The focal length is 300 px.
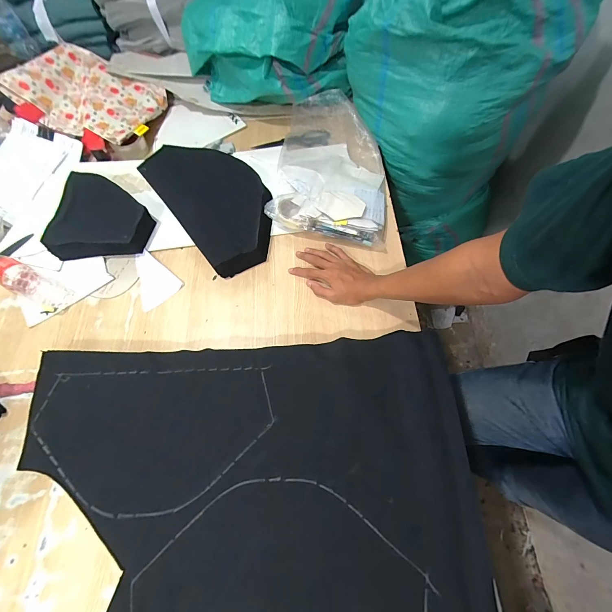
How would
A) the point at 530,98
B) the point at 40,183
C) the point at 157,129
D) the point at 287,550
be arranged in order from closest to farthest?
the point at 287,550, the point at 530,98, the point at 40,183, the point at 157,129

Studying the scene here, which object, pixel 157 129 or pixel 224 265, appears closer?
pixel 224 265

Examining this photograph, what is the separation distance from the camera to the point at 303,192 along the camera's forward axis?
2.504 feet

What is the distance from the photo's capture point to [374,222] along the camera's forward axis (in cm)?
69.7

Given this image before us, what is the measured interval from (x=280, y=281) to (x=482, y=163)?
631mm

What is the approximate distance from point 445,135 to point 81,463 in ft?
3.231

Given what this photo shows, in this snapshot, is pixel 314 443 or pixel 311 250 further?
pixel 311 250

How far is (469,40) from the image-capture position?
0.577 meters

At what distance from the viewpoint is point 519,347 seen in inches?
46.47

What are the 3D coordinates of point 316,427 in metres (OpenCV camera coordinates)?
(0.018, 0.203, 0.502)

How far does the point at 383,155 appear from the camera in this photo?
84.3 cm

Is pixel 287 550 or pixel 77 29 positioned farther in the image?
pixel 77 29

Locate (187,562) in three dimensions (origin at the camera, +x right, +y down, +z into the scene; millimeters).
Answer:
(-174, 376, 440)

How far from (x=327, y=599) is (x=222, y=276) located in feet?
1.936

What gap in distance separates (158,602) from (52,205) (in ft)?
2.972

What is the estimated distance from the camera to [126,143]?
83.5 centimetres

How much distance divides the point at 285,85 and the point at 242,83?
0.130 m

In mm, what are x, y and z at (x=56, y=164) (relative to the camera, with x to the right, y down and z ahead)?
(-686, -390, 826)

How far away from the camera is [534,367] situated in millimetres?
585

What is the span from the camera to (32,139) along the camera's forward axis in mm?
838

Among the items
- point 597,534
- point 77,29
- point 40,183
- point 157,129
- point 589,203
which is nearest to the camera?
point 589,203

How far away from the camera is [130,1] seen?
934 mm

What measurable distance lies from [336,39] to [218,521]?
1.058 meters
